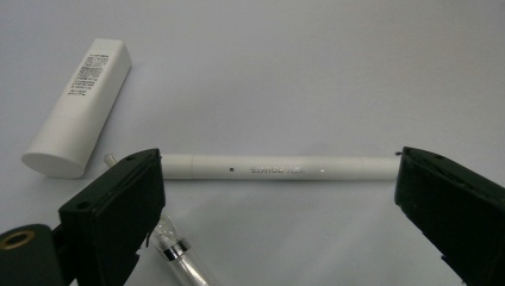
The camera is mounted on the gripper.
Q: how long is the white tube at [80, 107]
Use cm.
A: 8.8 cm
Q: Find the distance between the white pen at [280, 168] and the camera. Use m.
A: 0.140 m
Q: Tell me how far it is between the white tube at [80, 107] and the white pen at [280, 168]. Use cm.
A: 10.9 cm
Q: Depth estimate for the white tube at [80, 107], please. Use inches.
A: 5.2 in
